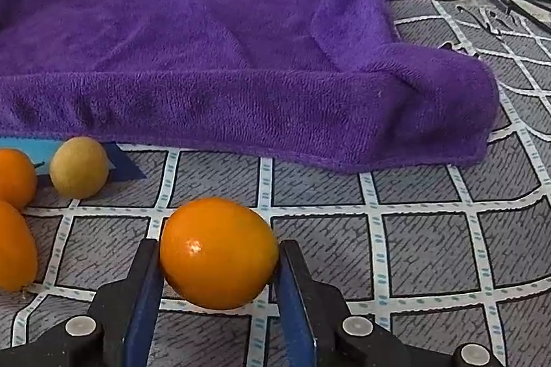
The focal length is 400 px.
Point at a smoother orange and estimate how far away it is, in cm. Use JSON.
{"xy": [219, 253], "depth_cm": 9.8}
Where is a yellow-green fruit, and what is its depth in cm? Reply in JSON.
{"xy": [79, 168], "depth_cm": 16.3}
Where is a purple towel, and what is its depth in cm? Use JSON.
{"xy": [245, 46], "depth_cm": 23.2}
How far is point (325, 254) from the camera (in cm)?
13.8
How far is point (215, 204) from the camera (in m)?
0.11
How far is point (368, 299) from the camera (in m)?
0.12
